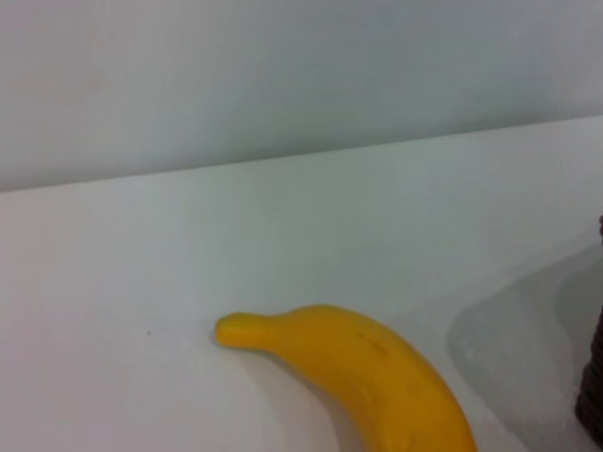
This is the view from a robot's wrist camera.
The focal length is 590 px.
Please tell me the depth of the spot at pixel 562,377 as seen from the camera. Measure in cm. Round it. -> 29 centimetres
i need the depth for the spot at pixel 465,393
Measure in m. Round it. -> 0.28 metres
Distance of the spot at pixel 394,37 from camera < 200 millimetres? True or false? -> false
